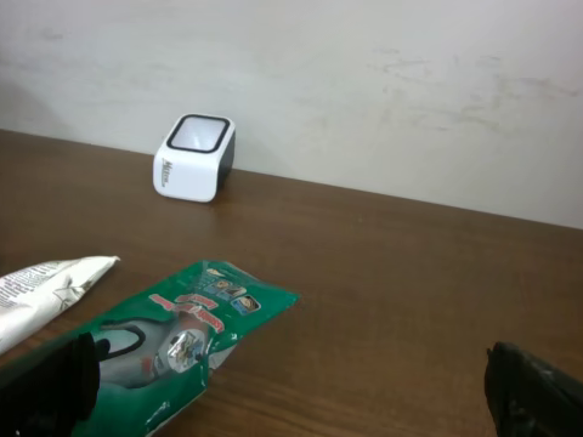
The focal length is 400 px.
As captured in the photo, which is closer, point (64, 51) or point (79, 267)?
point (79, 267)

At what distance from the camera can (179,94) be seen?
2.052 feet

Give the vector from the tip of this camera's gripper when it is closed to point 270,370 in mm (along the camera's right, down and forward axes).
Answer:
(-14, 85, 213)

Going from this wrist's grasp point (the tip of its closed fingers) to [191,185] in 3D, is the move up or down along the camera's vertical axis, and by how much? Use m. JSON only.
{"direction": "up", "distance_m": 0.080}

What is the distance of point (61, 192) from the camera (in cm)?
53.0

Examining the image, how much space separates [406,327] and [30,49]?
721mm

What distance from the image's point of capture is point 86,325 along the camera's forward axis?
31.7cm

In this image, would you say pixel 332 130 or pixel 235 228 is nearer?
pixel 235 228

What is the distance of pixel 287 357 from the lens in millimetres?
322

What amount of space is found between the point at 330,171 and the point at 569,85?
1.086 feet

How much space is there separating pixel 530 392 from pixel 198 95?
62.0 cm

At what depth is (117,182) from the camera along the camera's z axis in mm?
575

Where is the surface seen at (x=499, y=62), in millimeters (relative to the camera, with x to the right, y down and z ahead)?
(268, -201, 509)

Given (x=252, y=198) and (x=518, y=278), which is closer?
(x=518, y=278)

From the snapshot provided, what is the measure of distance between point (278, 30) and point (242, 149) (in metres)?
0.190

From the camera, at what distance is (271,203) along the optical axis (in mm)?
566

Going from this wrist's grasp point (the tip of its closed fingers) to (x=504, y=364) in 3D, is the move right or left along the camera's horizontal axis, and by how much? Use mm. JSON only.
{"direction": "right", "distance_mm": 49}

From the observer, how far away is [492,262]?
1.602 feet

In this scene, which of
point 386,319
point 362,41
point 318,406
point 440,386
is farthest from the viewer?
point 362,41

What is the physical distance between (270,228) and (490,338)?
0.269m

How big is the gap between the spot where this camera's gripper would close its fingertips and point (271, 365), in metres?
0.234

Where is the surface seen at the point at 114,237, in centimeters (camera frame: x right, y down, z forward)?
(-20.4, 2.2, 44.9)

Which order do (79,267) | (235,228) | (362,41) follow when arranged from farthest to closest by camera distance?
(362,41) > (235,228) > (79,267)

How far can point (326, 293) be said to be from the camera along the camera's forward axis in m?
0.402

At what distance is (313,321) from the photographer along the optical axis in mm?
364

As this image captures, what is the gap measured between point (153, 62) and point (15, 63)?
26.7 centimetres

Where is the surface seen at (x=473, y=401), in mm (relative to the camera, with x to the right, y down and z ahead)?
(139, 141, 305)
